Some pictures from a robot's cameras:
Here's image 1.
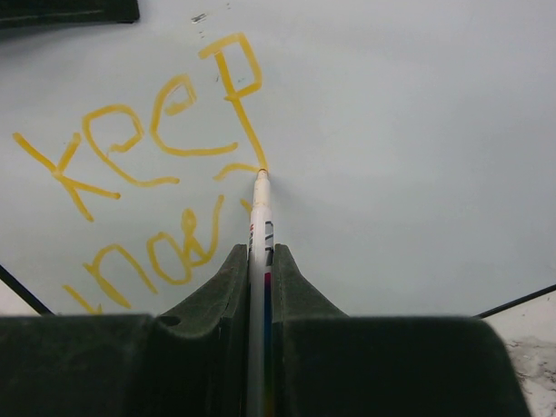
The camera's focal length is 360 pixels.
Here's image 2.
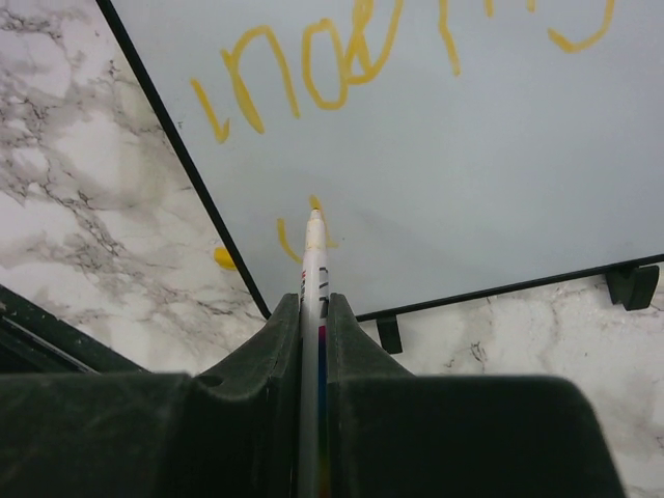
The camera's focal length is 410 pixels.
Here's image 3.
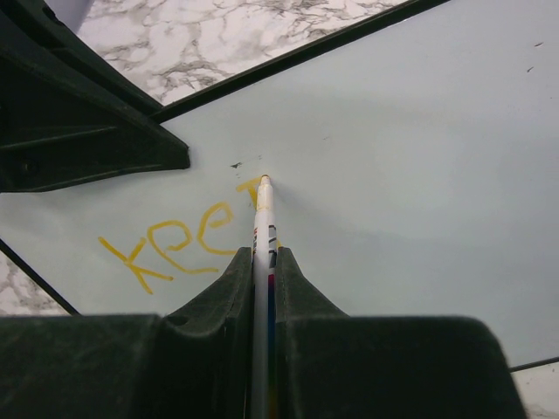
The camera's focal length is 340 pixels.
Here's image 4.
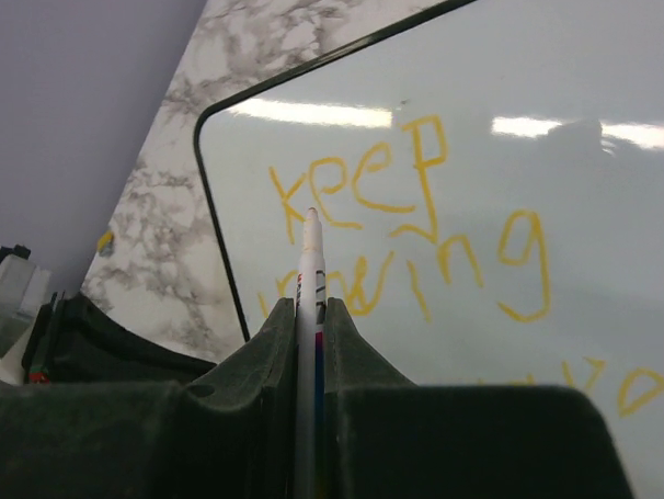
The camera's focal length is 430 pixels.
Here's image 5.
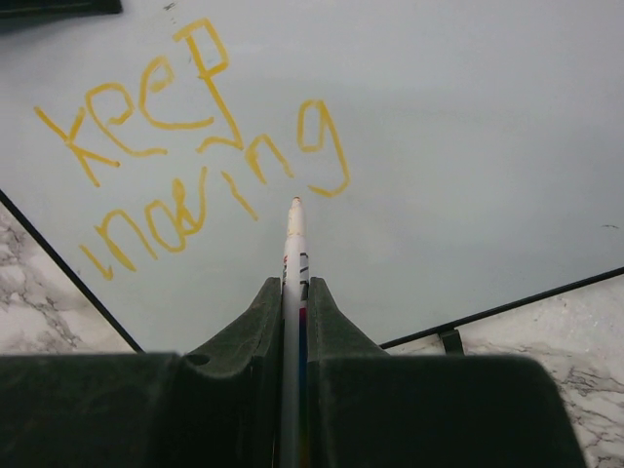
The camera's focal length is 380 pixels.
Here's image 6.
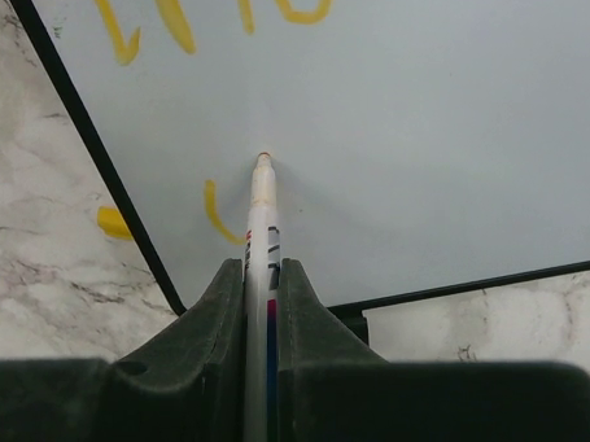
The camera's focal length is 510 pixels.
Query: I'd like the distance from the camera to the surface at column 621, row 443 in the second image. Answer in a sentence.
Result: That's 25.1 centimetres.
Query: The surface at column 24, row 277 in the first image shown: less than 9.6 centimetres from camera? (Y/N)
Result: N
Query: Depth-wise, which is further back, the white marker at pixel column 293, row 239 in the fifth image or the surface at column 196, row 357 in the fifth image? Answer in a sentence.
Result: The white marker at pixel column 293, row 239 in the fifth image is farther.
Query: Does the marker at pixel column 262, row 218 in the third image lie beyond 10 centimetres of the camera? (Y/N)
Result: Y
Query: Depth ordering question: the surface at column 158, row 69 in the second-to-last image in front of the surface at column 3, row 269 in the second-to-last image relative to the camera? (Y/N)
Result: Y
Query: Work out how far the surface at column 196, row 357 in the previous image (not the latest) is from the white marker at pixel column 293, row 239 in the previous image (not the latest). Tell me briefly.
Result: approx 8.9 centimetres
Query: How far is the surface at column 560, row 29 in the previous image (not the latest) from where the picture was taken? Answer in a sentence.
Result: It's roughly 18.6 centimetres from the lens.
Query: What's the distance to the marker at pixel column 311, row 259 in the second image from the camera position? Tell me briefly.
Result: Estimated at 15.4 centimetres.
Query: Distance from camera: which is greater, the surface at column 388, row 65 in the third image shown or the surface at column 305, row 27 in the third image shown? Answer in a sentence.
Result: It would be the surface at column 305, row 27 in the third image shown.
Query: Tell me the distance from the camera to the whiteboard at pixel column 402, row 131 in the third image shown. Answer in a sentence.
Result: It's about 17.1 centimetres away.
